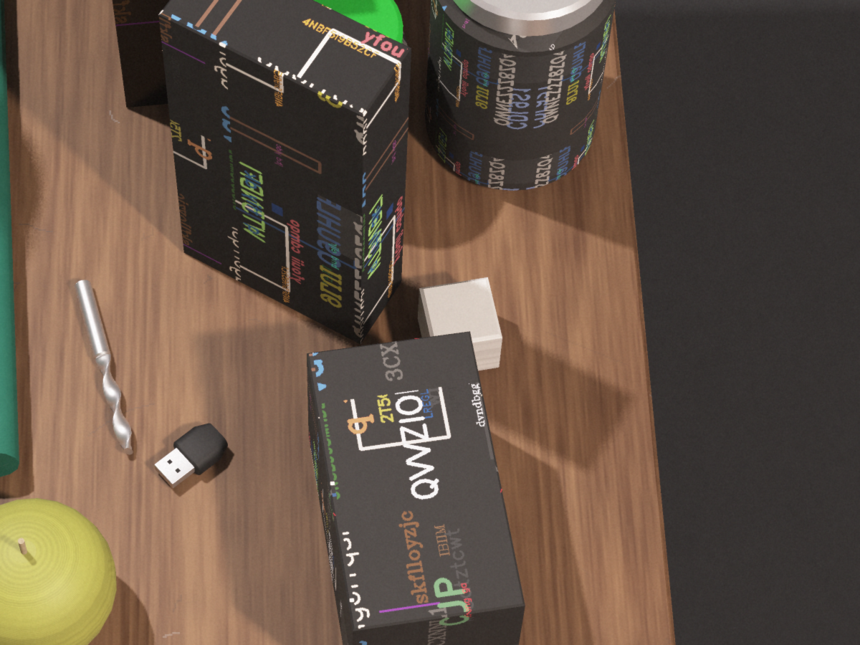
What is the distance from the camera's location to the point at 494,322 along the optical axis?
1089mm

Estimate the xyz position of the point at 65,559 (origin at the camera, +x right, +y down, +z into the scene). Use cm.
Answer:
(-14.1, 9.1, 100.2)

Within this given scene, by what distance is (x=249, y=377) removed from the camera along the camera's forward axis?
3.632 ft

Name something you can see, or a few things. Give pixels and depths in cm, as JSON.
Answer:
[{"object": "block", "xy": [463, 316], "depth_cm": 109.0}]

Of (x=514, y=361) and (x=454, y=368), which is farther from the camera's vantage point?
(x=514, y=361)

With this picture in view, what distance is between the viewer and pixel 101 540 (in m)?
1.022

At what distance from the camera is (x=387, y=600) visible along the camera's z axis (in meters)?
0.978

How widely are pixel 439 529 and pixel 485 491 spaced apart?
2.4 cm

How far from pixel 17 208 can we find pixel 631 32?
91.1 centimetres

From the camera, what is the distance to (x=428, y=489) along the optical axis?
1001 mm

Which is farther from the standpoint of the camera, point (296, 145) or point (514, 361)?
point (514, 361)

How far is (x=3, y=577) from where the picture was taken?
996mm

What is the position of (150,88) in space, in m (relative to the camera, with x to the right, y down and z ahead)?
(-0.125, -0.104, 1.158)

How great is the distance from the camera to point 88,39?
118.7 centimetres

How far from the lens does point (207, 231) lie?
43.50 inches

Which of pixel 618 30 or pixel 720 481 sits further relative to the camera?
pixel 618 30

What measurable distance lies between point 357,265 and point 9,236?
0.164m

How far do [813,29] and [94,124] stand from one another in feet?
3.074
